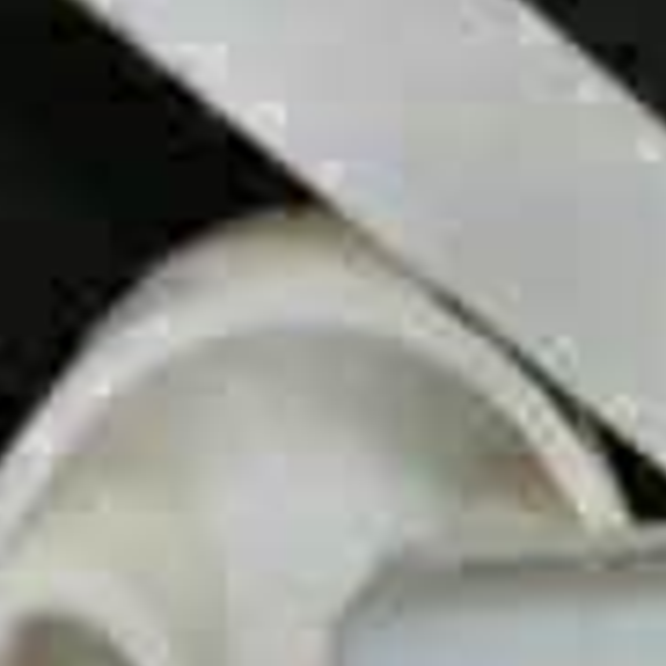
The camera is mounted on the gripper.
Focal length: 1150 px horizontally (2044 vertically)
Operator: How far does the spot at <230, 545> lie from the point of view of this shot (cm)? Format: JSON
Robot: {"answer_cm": 15.3}
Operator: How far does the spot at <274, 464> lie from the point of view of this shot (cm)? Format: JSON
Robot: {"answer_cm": 15.2}
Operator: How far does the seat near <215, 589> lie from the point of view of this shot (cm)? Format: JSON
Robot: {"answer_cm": 15.4}
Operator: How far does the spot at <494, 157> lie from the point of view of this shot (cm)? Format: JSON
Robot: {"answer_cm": 12.9}
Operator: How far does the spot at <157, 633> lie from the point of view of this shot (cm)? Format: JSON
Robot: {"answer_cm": 13.6}
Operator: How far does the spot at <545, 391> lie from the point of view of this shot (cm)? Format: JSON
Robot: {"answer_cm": 13.3}
